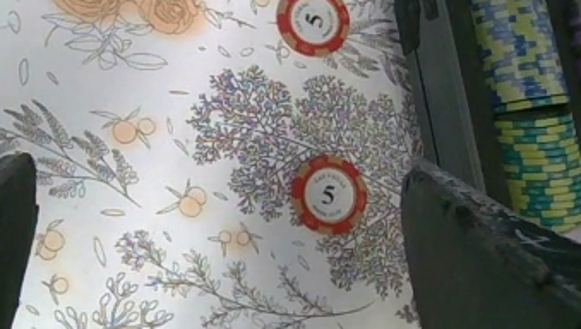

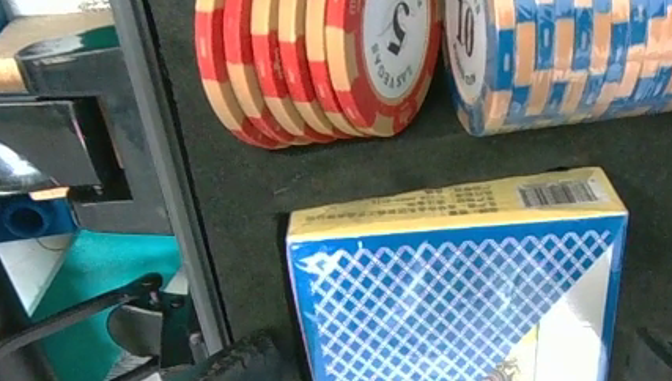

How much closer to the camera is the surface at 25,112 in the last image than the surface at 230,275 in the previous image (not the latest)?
23.0 centimetres
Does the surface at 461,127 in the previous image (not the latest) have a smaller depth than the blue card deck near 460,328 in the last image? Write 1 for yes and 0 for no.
0
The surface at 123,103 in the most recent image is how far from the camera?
Around 12.6 centimetres
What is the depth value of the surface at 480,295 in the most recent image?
Around 13.3 centimetres
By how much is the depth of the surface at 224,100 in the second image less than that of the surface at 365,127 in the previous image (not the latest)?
27.8 centimetres
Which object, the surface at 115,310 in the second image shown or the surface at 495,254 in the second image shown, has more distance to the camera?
The surface at 115,310 in the second image shown
